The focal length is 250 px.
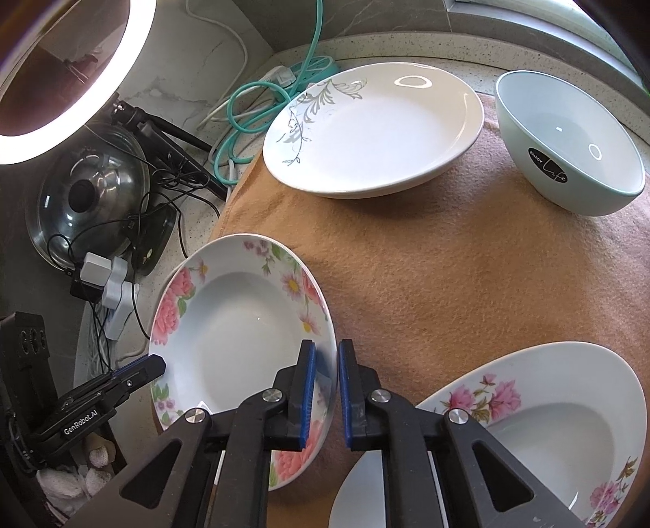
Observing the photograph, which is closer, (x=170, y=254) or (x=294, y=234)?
(x=294, y=234)

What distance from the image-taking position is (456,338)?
118mm

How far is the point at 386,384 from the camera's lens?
128 mm

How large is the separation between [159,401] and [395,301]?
204 mm

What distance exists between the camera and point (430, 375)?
11.9cm

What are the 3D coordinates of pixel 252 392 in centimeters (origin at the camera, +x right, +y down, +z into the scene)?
(-5.2, 7.7, 16.0)

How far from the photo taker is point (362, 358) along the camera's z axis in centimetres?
13.8

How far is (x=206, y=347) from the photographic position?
0.19 metres

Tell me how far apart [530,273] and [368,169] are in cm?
13.2

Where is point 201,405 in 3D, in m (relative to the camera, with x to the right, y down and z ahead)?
(-0.102, 0.101, 0.170)

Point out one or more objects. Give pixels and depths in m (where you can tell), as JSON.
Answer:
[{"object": "rose-rimmed plate", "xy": [240, 325], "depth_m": 0.179}, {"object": "white plate", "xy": [378, 126], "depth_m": 0.183}, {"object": "pale bowl", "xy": [569, 142]}]

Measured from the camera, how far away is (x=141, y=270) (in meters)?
0.34

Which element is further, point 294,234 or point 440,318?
point 294,234

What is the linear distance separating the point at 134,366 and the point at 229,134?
393mm

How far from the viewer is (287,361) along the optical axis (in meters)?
0.15

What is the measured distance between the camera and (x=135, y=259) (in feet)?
1.15

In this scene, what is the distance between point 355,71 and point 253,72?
30.0 cm

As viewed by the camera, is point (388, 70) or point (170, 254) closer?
point (388, 70)
